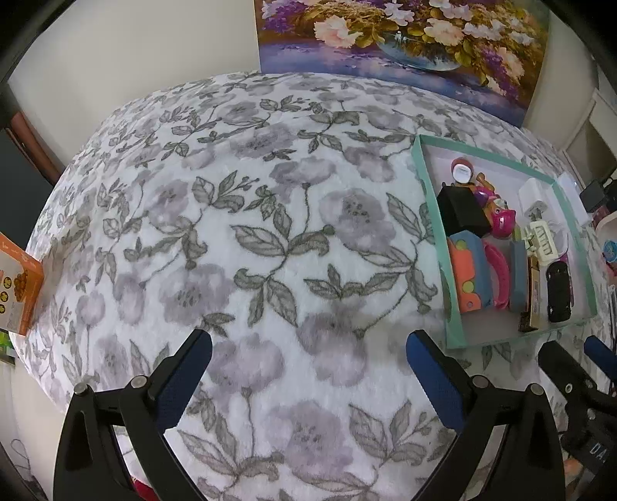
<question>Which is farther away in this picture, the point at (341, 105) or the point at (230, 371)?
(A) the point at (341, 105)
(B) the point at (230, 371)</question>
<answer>A</answer>
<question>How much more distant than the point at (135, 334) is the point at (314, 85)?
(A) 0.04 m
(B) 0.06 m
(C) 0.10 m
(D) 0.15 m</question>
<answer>D</answer>
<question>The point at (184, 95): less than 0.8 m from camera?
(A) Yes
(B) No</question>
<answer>A</answer>
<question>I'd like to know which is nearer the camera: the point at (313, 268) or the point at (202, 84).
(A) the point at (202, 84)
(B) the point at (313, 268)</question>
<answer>B</answer>
